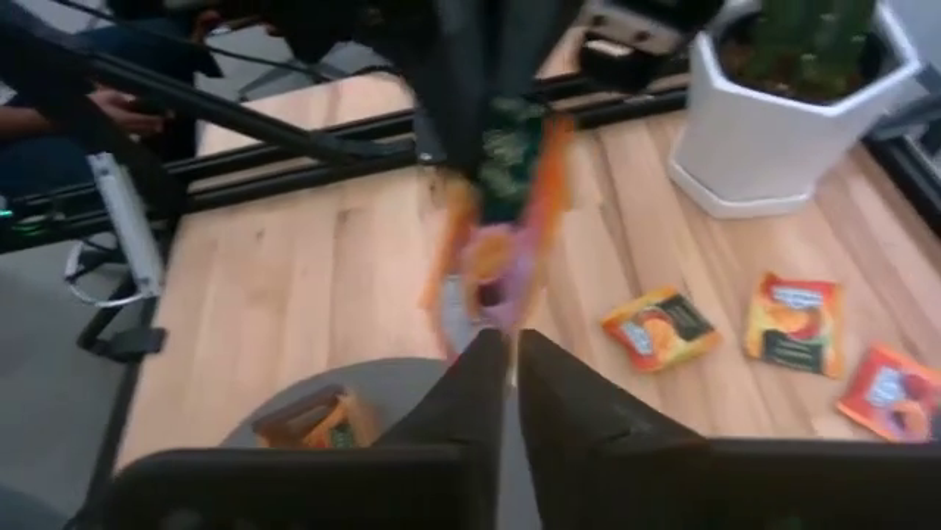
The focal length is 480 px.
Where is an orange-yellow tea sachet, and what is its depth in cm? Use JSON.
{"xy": [657, 326], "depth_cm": 38.6}
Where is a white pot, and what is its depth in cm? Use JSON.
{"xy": [762, 142], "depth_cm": 34.8}
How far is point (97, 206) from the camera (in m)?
0.580
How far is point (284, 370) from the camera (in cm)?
43.6
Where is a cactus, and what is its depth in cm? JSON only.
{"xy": [812, 31], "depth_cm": 30.5}
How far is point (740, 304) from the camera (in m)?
0.390
